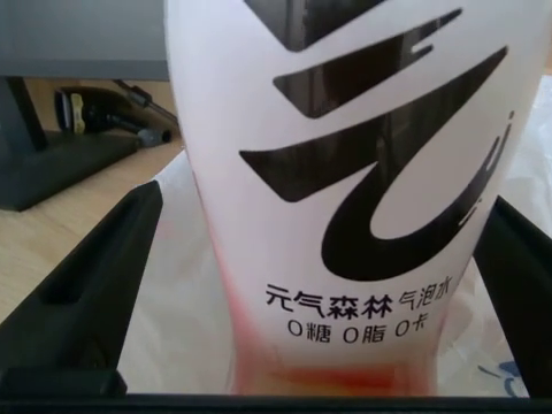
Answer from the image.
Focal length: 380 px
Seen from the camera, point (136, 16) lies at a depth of 0.295m.
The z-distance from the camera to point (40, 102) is 0.478m.
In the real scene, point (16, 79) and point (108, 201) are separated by 0.181m, point to point.
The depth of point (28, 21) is 0.342m.
